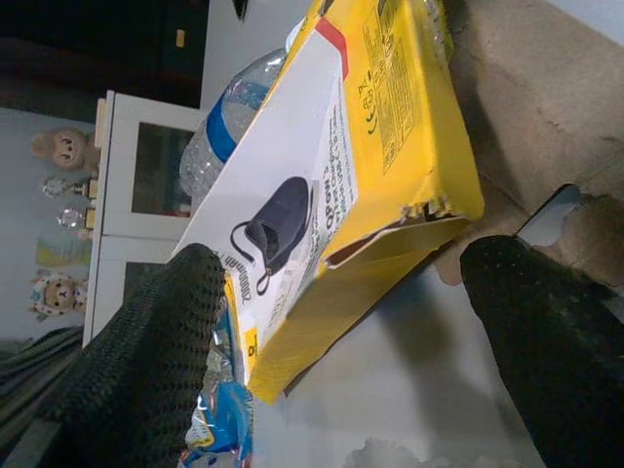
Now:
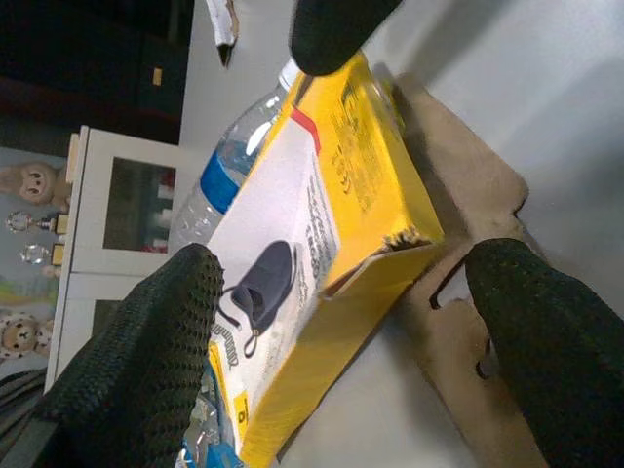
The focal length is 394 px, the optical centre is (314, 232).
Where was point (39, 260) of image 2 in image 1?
[74, 224]
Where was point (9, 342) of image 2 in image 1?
[50, 300]
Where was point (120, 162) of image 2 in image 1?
[145, 127]
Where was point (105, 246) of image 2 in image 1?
[134, 210]
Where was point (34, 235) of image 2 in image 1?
[68, 200]
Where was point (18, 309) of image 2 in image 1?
[56, 270]
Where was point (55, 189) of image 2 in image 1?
[85, 155]
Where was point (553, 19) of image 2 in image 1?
out of view
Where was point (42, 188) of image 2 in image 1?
[74, 154]
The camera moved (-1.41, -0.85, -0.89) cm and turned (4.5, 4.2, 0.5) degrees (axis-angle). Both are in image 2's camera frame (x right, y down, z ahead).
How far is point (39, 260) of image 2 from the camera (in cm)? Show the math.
Same point in image 1: (74, 224)
Lens distortion: small
Without the rotation = (74, 224) rotated by (-4.5, -4.2, -0.5) degrees = (32, 258)
Parallax in x = 32 - 39 = -7 px, too small to triangulate
Depth ≈ 108.1 cm
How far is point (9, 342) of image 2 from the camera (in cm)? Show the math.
Same point in image 1: (50, 300)
Lens distortion: small
Without the rotation = (50, 300) rotated by (-4.5, -4.2, -0.5) degrees = (1, 340)
Parallax in x = 1 - 9 = -8 px, too small to triangulate
Depth ≈ 103.0 cm
